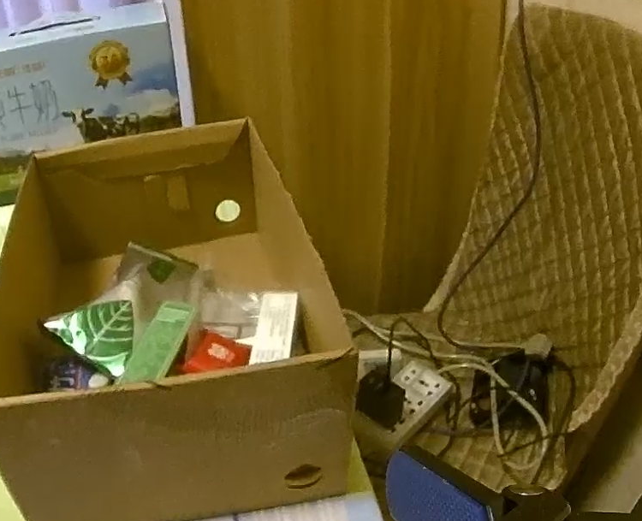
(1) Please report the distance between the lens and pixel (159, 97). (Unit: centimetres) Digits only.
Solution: 71
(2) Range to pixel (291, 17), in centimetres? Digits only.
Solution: 84
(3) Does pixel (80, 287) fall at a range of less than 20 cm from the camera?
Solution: nope
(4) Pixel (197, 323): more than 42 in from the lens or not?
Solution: nope
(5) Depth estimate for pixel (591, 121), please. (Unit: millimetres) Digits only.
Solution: 719
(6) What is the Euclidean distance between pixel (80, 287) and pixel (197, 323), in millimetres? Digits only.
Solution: 189
